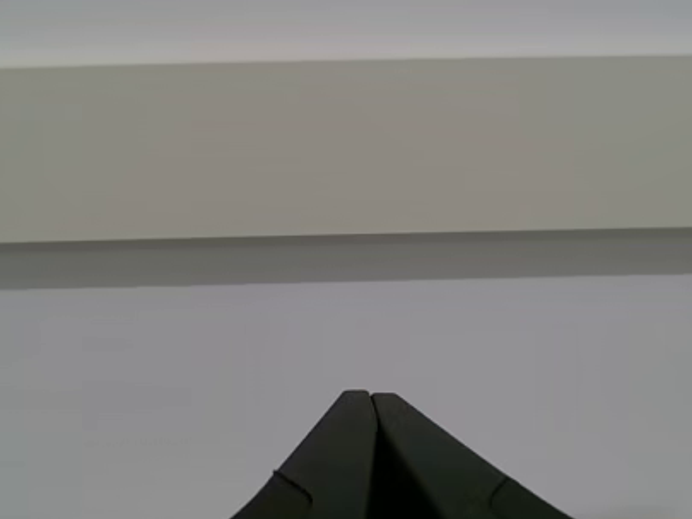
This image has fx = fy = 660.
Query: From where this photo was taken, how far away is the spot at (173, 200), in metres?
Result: 0.416 m.
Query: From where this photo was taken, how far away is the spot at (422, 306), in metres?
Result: 0.497 m.
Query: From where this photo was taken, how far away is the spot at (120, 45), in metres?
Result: 0.414 m.
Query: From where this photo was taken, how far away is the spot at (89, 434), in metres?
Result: 0.510 m.
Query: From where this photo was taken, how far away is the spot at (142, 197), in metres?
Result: 0.414 m.
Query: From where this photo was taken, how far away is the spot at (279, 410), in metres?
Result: 0.514 m.
